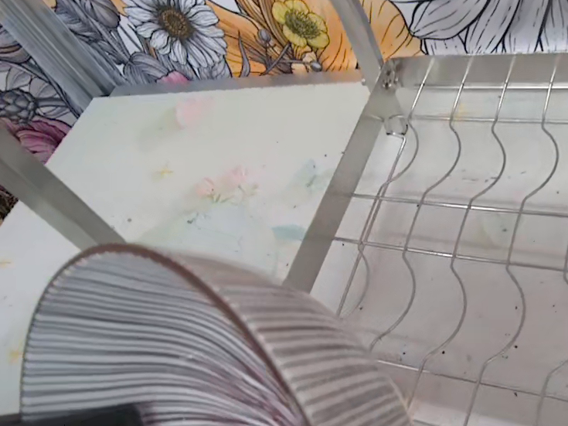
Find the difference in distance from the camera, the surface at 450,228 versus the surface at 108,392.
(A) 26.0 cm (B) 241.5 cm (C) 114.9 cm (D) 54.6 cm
A
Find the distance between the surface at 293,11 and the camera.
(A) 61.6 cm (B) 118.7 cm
A
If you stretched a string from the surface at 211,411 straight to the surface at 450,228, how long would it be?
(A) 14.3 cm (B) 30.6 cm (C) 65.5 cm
B
